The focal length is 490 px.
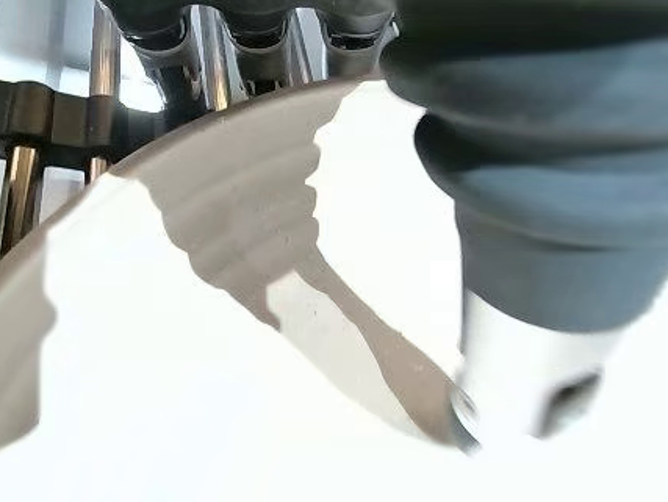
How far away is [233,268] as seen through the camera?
124 mm

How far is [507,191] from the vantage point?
2.84 inches

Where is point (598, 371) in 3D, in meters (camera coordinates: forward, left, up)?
(0.108, -0.055, -0.025)

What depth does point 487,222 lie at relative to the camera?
3.19 inches

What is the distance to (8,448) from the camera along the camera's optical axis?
0.11m

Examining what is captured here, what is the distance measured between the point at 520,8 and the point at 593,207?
33mm

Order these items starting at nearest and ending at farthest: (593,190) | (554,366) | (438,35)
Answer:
(438,35)
(593,190)
(554,366)

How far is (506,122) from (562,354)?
0.06 metres

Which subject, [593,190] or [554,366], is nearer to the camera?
[593,190]

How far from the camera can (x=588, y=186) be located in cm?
7.0

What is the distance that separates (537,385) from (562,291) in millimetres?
32

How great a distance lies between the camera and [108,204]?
0.395 ft

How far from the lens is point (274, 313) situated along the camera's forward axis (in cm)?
12.4

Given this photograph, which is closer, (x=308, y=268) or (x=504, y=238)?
(x=504, y=238)

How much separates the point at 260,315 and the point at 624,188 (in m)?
0.08

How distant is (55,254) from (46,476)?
5.3 cm

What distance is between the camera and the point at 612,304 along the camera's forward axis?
89 mm

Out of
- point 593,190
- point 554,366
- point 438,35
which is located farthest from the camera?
point 554,366

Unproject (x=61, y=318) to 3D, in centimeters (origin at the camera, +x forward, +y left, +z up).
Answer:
(11.7, 6.8, -1.7)

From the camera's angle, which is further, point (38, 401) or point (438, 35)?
point (38, 401)

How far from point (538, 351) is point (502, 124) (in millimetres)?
58

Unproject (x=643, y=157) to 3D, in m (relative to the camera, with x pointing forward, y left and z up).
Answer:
(0.069, -0.040, 0.012)

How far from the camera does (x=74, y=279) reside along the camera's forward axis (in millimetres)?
118
